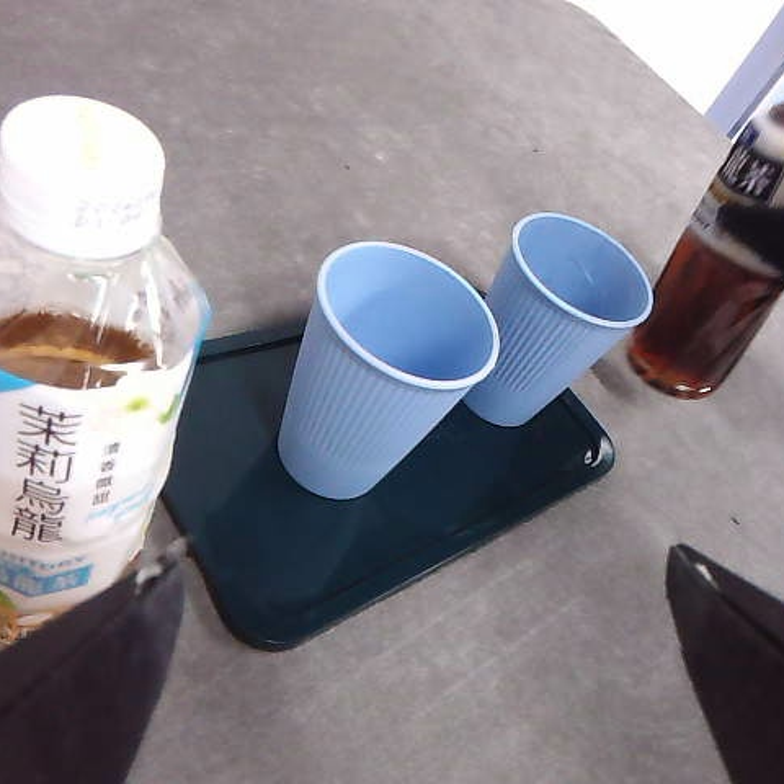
Question: Would lining up on the blue cup seen at (x=402, y=335) mean heading right? (yes/no)
Answer: no

Question: Check whether the cap seen at (x=79, y=175) sits less than 20 centimeters away from the jaw tips. (yes/no)
Answer: yes

Question: If I want the jaws centered on the bottle seen at (x=61, y=314) vertically in the wrist view, how far up or down do I go?
Answer: up: 3.1 centimeters

Question: Where is the bottle seen at (x=61, y=314) left-right relative to the gripper fingers, and how far?
Answer: left: 7.9 centimeters

Question: tcp to the bottle seen at (x=61, y=314) along the approach axis, how far
Answer: 4.9 centimeters

Question: Give me the range from the camera to the blue cup seen at (x=402, y=335).
Answer: 36.6 centimeters

